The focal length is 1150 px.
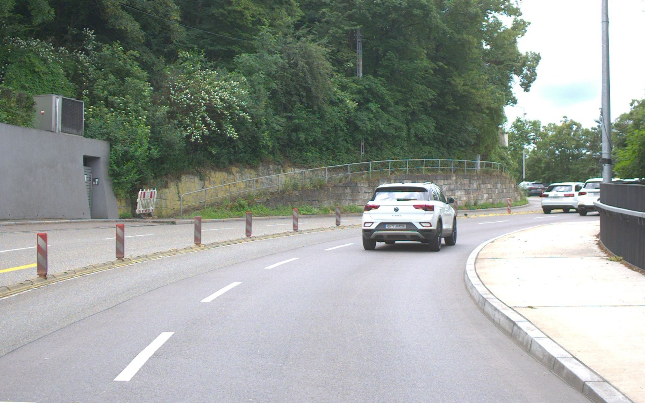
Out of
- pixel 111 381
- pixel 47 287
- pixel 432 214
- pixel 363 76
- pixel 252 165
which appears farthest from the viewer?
pixel 363 76

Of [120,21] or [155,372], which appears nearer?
[155,372]

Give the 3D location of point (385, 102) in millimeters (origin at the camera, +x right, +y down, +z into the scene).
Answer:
(3302, -4827, 58747)

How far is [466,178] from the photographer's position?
213 ft

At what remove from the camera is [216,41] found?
176 ft

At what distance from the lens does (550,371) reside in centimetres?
989

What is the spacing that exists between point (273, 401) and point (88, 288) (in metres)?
8.53

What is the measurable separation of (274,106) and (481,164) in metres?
24.8

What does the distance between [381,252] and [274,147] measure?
25.6 meters

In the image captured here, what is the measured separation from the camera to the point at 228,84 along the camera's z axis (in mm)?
47327

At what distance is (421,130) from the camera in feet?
207

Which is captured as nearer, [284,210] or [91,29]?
[284,210]

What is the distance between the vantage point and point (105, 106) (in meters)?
43.0

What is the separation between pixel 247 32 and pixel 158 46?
4.28 meters

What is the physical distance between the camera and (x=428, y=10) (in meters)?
57.6

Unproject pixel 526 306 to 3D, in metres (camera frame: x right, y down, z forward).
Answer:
(2.41, 1.26, 13.45)

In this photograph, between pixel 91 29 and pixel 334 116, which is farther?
pixel 334 116

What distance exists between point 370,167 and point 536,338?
48.3m

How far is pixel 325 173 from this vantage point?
55339mm

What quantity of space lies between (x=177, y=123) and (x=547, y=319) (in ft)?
110

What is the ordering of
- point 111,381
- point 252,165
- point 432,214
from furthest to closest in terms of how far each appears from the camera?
point 252,165 > point 432,214 > point 111,381

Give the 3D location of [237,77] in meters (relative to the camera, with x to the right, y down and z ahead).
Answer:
(-3.47, -5.02, 48.24)

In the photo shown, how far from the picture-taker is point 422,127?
208 feet
